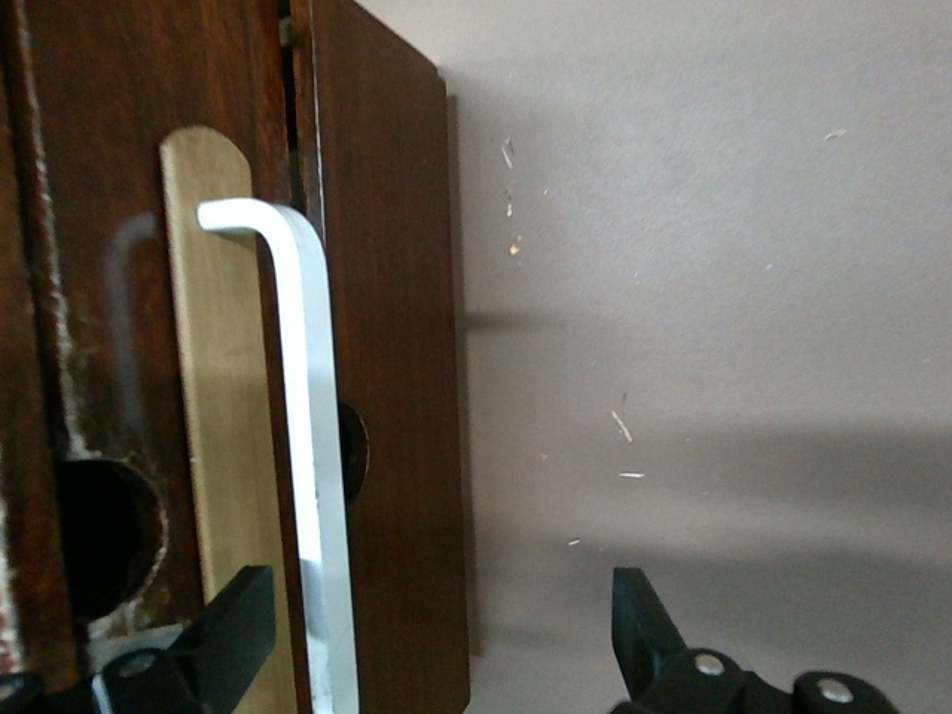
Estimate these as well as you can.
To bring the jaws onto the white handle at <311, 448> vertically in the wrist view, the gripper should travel 42 mm up.
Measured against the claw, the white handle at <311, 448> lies left.
